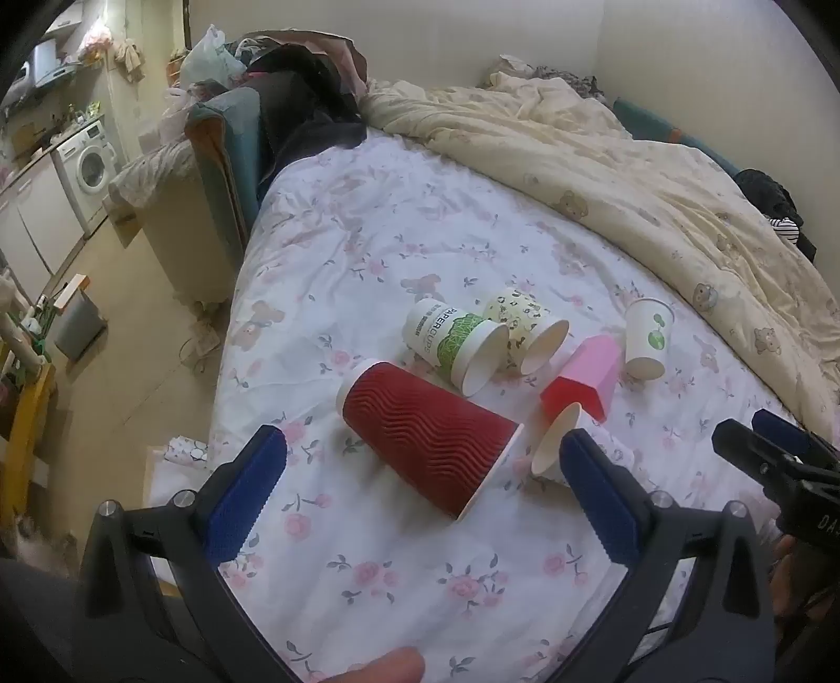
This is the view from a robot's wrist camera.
Question: Could you tell me how far apart the patterned cup located at (x=538, y=333) and the red ribbed cup located at (x=441, y=442) really are? (Unit: inches) No need to be exact.
Answer: about 6 inches

Question: Is the green-printed paper cup located at (x=465, y=344) more than 4 inches in width?
Answer: nope

Question: closer to camera: the red ribbed cup located at (x=441, y=442) or the green-printed paper cup located at (x=465, y=344)?
Answer: the red ribbed cup

